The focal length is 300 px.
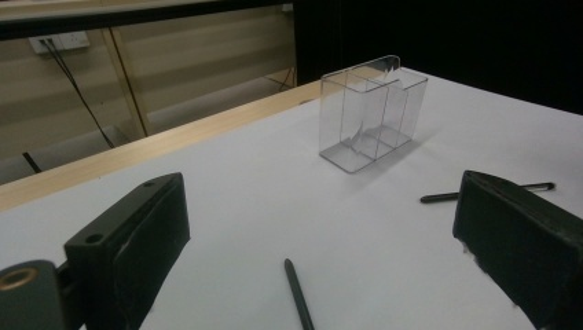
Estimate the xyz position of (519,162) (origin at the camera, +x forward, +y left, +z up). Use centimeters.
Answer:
(35.9, -27.6, 0.3)

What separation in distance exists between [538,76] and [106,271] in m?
1.02

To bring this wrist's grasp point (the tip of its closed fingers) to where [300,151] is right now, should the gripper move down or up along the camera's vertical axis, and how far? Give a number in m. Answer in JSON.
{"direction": "up", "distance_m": 0.025}

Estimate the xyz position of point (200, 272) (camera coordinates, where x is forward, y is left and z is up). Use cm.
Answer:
(24.2, 7.5, -8.7)

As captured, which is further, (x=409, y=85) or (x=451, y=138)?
(x=451, y=138)

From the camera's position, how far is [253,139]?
0.41 meters

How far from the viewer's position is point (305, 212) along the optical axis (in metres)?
0.30

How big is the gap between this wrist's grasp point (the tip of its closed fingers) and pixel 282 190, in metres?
0.21

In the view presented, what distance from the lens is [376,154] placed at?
0.36 m

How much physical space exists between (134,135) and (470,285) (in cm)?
153.1

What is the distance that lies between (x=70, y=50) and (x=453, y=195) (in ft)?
4.41

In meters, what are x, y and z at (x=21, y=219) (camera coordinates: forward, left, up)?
(0.289, 0.264, -0.052)

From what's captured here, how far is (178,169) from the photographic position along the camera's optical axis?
1.164 ft

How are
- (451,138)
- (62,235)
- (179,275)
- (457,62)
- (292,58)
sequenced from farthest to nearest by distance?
1. (292,58)
2. (457,62)
3. (451,138)
4. (62,235)
5. (179,275)

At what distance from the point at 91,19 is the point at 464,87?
3.083 ft

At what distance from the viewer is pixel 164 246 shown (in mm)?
76

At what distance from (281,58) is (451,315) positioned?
1.73m

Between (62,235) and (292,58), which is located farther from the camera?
(292,58)

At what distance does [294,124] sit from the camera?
17.37 inches

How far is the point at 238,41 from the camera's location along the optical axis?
1.54 metres

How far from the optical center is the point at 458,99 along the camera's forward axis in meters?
0.51

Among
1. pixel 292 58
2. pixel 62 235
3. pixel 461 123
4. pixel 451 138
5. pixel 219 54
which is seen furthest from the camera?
pixel 292 58

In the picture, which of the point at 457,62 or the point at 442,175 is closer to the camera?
the point at 442,175

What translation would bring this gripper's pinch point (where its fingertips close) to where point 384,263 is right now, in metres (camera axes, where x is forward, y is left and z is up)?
(0.134, -0.067, -0.074)

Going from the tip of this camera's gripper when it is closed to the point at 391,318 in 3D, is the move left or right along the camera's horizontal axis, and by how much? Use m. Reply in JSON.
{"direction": "right", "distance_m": 0.061}

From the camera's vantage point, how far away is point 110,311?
0.06 meters

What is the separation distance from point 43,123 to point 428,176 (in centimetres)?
137.5
